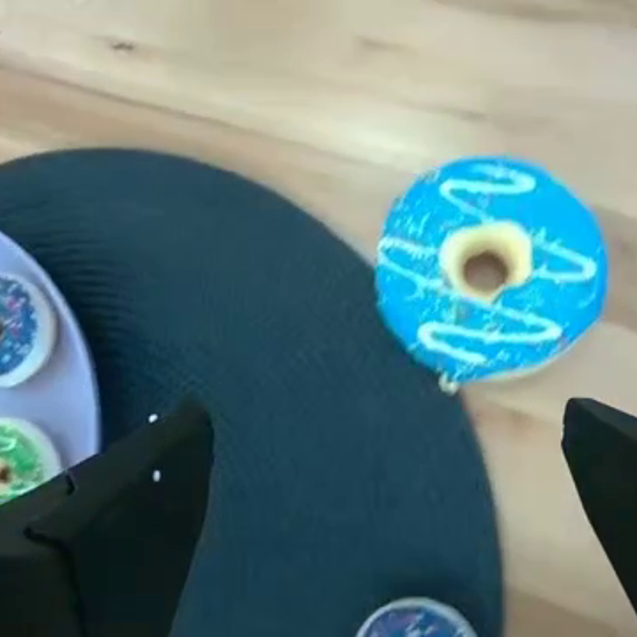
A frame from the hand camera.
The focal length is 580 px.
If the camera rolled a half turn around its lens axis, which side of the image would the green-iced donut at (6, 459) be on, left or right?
right

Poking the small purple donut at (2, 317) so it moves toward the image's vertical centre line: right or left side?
left

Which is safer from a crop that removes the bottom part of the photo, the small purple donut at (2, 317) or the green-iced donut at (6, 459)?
the small purple donut

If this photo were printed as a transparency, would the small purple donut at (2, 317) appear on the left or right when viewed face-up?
left

